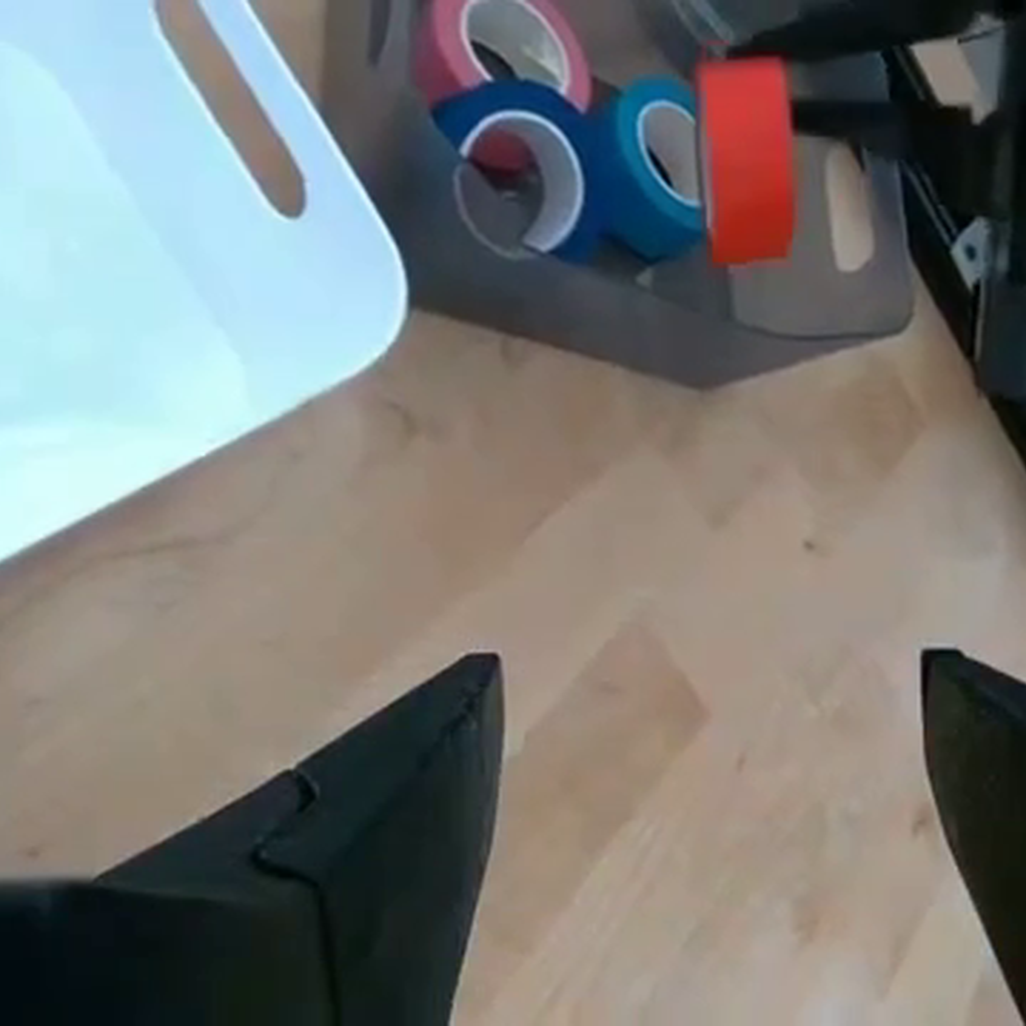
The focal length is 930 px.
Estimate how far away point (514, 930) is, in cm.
27.0
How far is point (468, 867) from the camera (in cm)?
9.1
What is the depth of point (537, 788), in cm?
28.5
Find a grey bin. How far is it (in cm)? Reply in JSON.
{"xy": [702, 326], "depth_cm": 30.7}
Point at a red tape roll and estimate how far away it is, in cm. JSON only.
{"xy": [745, 104], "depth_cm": 26.0}
